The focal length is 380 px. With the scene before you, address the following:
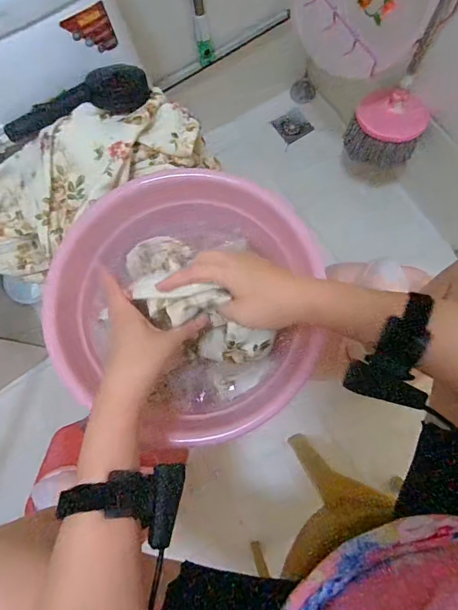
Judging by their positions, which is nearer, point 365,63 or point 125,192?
point 125,192

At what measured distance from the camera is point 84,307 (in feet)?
1.86

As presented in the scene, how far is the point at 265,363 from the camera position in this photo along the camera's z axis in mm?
530

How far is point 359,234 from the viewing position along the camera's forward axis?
1245 mm

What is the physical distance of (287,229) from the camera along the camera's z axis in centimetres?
52.6

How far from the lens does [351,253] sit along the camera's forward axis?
1.30 metres

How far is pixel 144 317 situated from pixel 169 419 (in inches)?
7.27

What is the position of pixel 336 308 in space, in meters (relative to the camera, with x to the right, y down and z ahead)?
(0.104, 0.003, 0.364)

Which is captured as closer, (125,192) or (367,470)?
(125,192)

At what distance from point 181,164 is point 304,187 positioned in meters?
0.80

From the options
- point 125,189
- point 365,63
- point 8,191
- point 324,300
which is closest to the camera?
point 324,300

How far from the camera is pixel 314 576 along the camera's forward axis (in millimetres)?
387

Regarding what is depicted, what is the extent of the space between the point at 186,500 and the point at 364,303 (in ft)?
3.11

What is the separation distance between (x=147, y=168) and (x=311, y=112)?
2.726 feet

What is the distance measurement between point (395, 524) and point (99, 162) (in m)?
0.57

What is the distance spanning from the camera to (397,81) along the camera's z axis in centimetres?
79.3

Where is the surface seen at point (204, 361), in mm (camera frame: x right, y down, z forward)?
(-34, 80, 553)

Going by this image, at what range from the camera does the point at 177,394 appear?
55.0 centimetres

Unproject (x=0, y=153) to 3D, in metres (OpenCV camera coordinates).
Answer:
(-0.343, -0.230, 0.585)

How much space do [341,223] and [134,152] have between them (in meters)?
0.89

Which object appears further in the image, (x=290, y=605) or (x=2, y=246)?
(x=2, y=246)

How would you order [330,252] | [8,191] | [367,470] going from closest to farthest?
[8,191] < [367,470] < [330,252]

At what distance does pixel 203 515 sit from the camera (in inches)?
42.42
